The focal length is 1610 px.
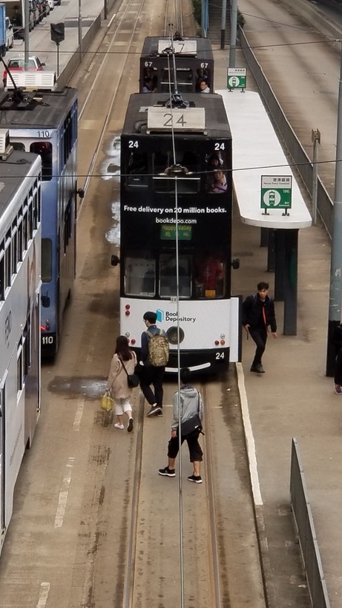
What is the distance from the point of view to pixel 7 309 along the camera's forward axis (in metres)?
16.2

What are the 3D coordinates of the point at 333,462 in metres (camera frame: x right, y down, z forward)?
(2.04, 2.00, 20.50)

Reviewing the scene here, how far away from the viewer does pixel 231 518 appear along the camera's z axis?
1865cm

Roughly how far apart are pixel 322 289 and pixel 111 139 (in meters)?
20.4

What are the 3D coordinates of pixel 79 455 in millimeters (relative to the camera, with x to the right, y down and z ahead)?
(-1179, 1952, 20819)

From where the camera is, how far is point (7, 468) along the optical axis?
54.3ft

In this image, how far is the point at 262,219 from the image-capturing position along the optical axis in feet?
80.3

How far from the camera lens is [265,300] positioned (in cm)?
2455

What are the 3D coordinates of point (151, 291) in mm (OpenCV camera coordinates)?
(-279, -183, 23257)

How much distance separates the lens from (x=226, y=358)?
936 inches

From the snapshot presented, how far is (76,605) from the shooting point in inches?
623

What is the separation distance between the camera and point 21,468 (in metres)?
19.7

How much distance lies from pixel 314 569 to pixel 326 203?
67.1ft

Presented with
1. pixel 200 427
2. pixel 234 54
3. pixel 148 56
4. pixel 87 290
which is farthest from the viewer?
pixel 234 54

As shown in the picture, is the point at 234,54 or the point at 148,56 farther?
the point at 234,54

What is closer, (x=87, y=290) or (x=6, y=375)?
(x=6, y=375)

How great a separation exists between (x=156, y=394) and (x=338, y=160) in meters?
4.66

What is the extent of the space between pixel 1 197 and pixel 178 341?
18.6 ft

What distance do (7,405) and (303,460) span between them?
5462mm

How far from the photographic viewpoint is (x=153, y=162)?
23076 millimetres

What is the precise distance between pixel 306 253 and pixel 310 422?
40.1 ft

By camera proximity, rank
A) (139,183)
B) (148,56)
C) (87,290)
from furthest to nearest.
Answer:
1. (148,56)
2. (87,290)
3. (139,183)

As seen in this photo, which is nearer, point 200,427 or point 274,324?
point 200,427
